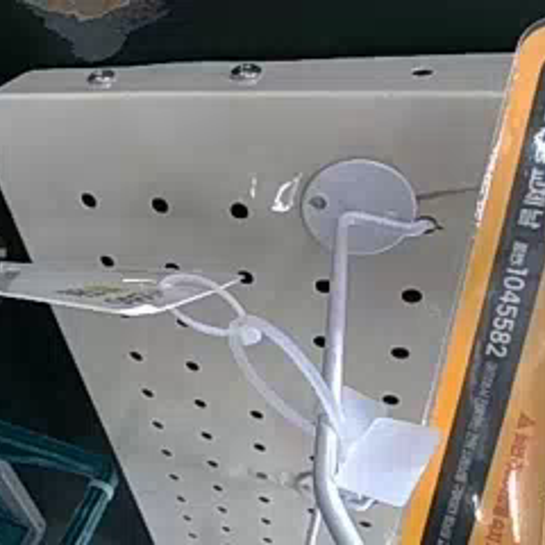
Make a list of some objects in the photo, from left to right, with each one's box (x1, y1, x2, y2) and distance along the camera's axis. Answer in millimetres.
1. white metal hook: [313, 211, 436, 545], 86 mm
2. white paper tag: [338, 418, 441, 506], 92 mm

